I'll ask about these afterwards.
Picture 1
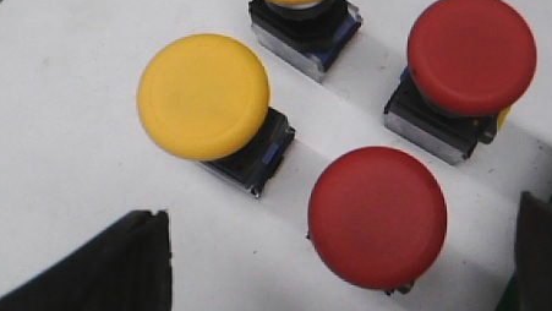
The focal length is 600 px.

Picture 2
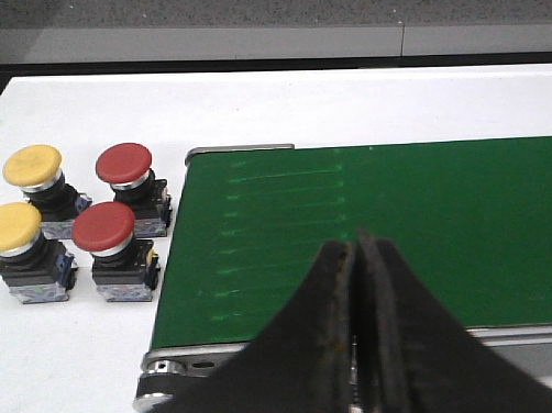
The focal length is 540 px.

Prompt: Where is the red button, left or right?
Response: Left.

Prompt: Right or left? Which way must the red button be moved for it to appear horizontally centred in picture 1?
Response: Left.

